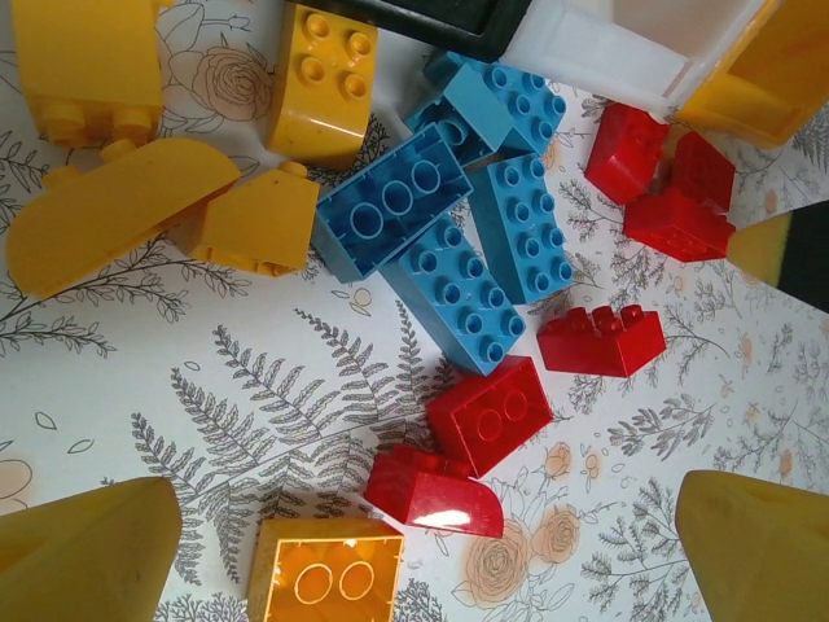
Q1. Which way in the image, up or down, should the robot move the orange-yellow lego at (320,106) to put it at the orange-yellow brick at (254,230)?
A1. down

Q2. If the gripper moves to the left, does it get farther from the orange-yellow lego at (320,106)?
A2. no

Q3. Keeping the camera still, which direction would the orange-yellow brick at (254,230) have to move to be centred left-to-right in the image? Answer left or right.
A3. right

